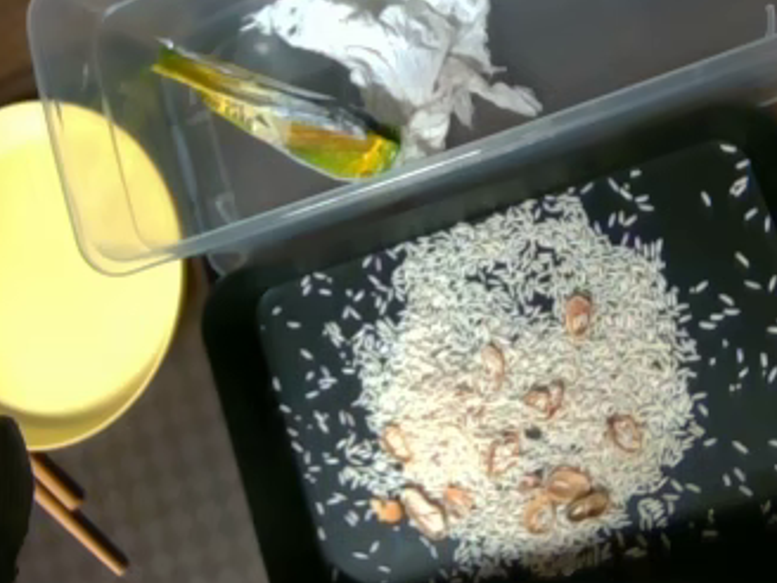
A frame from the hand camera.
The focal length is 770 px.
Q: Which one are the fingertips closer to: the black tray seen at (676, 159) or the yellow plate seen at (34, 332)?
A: the black tray
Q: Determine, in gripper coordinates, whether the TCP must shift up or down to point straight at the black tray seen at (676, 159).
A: down
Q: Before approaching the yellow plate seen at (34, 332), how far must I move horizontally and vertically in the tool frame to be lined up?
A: left: 0.205 m, then down: 0.170 m
